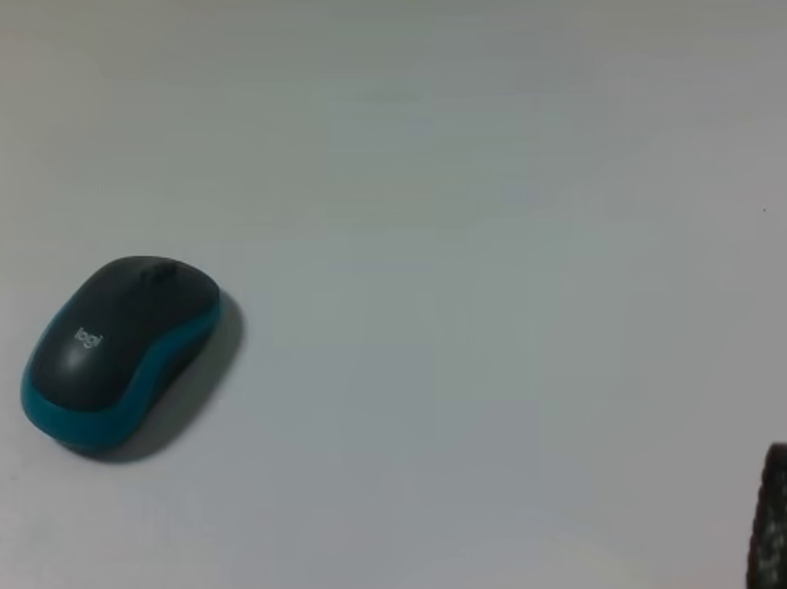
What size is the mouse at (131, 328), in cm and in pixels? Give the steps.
Actual span ≈ 9.4 cm
Edges: (47, 433), (185, 263)
Apparent span = √((185 - 47)² + (433 - 263)²) = 219 px
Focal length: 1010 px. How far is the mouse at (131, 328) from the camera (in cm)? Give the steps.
Distance from the camera = focal length × actual span / apparent span = 1010 × 9.4 / 219 = 43.4 cm
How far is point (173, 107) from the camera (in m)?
0.58
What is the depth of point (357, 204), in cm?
51.3
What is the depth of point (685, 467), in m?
0.40
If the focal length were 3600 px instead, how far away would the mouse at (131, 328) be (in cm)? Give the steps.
Distance from the camera = focal length × actual span / apparent span = 3600 × 9.4 / 219 = 154.5 cm
